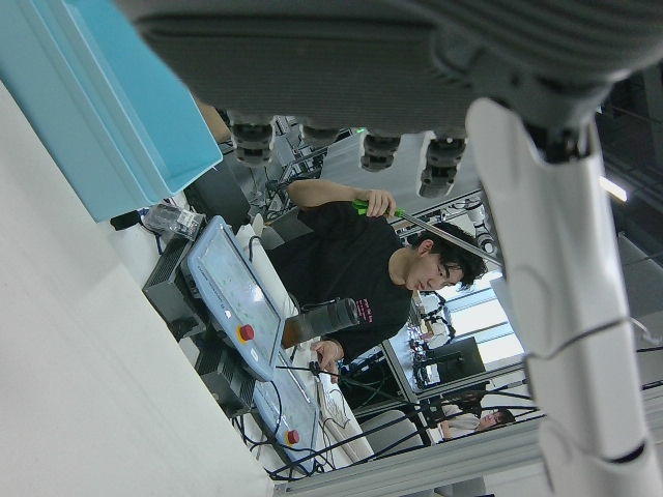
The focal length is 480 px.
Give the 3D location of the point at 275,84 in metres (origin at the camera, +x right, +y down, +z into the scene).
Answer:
(-0.010, -0.028, 0.084)

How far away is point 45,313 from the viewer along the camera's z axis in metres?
0.517

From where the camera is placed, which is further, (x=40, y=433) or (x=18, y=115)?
(x=18, y=115)

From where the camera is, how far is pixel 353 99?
0.086 meters

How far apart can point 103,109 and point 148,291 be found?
1.061ft

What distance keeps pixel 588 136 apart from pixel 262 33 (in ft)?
0.174

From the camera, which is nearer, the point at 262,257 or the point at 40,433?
the point at 40,433

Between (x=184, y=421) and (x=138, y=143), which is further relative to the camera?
(x=184, y=421)

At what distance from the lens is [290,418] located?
1.105m

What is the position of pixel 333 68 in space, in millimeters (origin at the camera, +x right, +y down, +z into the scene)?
(0, -29, 79)

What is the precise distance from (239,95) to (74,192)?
2.054 feet

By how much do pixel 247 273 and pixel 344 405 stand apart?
77.2cm

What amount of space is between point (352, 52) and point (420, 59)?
0.011 metres

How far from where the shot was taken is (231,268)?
3.090 feet

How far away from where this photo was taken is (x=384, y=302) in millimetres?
1675

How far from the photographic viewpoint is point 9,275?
0.492 m

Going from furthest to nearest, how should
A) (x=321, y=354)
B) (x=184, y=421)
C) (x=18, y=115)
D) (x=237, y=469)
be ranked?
(x=321, y=354), (x=237, y=469), (x=184, y=421), (x=18, y=115)

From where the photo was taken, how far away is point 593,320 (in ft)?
0.278

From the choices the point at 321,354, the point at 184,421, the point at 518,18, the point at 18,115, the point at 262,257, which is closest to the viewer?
the point at 518,18

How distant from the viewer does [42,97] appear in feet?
1.904

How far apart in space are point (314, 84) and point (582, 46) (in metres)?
0.042

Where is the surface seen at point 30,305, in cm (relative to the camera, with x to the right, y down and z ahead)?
(-31.8, 6.3, 50.3)

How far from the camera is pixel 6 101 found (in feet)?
1.861
